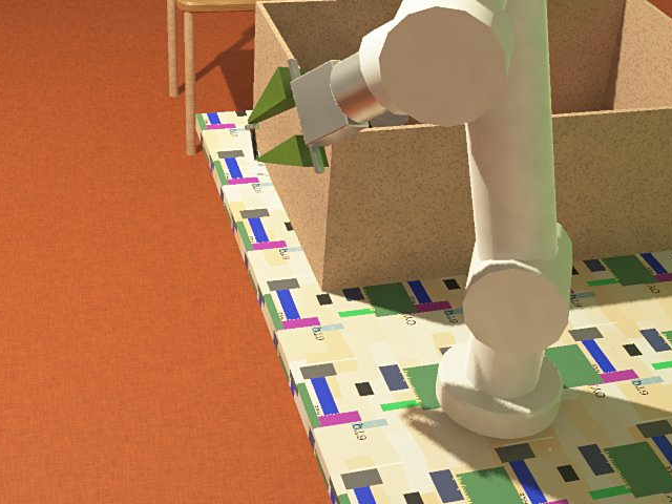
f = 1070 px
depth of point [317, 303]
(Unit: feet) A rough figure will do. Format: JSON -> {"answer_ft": 4}
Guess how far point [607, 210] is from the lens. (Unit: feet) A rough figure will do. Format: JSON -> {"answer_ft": 5}
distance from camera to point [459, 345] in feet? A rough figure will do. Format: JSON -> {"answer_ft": 4}
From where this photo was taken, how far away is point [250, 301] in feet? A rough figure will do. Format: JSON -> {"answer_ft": 8}
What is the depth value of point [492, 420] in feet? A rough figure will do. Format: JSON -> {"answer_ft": 4}
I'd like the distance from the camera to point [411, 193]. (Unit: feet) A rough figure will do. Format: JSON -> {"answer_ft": 4}
